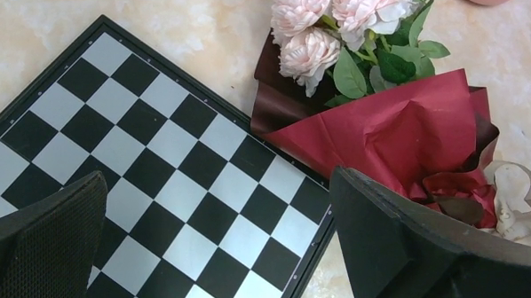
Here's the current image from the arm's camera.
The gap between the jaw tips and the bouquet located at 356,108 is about 20.8 cm.
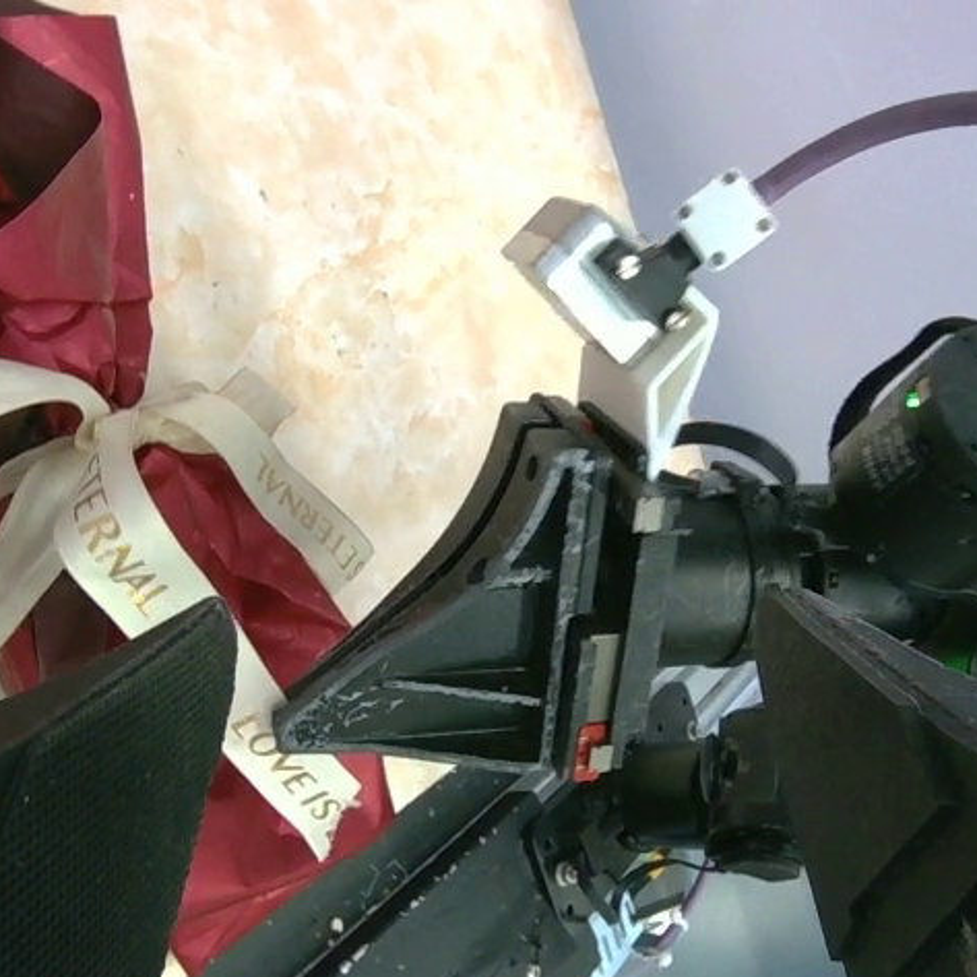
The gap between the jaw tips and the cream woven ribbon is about 13.2 cm.
